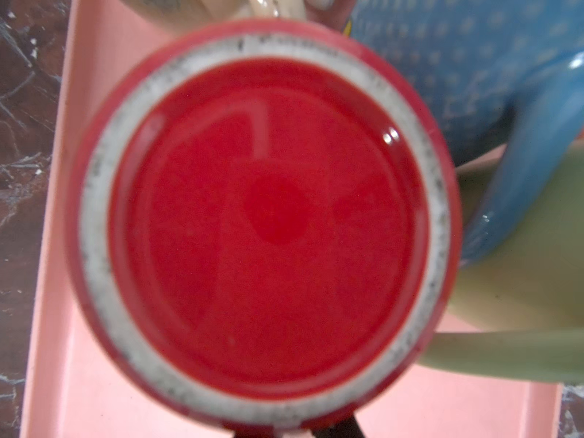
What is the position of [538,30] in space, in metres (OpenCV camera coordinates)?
(0.048, -0.034, 0.047)

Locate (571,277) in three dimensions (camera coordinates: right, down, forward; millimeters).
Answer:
(74, 15, 64)

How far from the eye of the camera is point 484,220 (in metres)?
0.072

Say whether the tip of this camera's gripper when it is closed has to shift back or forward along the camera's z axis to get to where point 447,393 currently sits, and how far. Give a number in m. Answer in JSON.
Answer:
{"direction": "forward", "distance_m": 0.046}

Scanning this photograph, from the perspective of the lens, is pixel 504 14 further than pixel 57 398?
No

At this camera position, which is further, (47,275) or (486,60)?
(47,275)

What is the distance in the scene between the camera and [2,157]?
12.6 cm

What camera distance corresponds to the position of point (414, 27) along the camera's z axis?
0.210ft

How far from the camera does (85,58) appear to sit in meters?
0.122

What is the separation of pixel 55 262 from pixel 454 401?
222 mm

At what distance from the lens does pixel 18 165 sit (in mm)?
127

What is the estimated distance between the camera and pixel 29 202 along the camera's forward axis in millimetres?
127

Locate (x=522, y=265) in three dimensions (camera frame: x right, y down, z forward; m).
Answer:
(0.071, 0.013, 0.075)

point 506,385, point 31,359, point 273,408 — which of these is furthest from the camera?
point 506,385

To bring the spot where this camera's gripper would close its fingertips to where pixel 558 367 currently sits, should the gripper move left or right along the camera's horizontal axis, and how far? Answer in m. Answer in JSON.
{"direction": "right", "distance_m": 0.067}

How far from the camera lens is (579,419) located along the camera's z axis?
0.149 meters

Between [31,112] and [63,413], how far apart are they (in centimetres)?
14.4

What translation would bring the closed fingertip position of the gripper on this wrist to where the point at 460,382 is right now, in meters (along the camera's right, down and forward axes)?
(0.097, 0.037, 0.046)

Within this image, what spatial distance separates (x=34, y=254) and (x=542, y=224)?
0.213 metres

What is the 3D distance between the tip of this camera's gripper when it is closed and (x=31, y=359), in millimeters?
123

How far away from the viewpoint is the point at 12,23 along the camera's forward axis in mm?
127

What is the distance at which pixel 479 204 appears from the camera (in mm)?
71

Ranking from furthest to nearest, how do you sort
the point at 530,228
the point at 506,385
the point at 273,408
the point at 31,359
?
the point at 506,385 → the point at 31,359 → the point at 530,228 → the point at 273,408

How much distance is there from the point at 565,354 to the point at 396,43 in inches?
3.41
